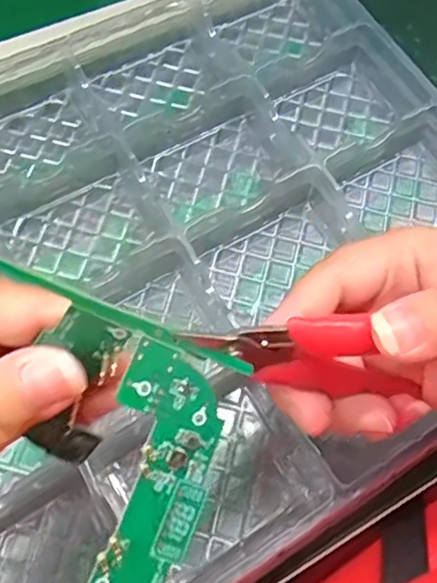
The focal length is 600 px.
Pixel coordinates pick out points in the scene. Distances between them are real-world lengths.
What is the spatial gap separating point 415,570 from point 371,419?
16.5 cm

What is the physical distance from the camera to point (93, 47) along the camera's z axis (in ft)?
1.214

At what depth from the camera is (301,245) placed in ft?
1.138

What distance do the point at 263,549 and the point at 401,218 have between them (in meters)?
0.196

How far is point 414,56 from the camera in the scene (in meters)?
0.433

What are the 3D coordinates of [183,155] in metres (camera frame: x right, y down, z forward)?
(-0.022, -0.086, 0.370)

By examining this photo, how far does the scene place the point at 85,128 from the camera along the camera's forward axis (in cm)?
37.8

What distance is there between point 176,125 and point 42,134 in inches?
3.37

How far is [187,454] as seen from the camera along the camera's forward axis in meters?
0.163

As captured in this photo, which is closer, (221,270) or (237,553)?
(237,553)

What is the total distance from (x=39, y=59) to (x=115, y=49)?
0.169ft

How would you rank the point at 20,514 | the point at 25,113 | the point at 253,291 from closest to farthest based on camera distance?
the point at 20,514 < the point at 253,291 < the point at 25,113

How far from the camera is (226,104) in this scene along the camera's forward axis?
0.377m

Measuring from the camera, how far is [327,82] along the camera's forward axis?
38.8 cm

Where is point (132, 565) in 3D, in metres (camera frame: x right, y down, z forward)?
(-0.021, 0.068, 0.159)

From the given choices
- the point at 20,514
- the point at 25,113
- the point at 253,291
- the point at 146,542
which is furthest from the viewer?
the point at 25,113

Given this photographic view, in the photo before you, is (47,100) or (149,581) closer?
(149,581)

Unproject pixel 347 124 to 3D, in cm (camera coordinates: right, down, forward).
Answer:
(8.5, -11.0, 38.2)

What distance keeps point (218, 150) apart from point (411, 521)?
25.2cm

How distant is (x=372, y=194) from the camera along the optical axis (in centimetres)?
36.2

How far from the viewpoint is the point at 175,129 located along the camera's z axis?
14.75 inches

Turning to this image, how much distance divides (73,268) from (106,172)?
2.50 inches
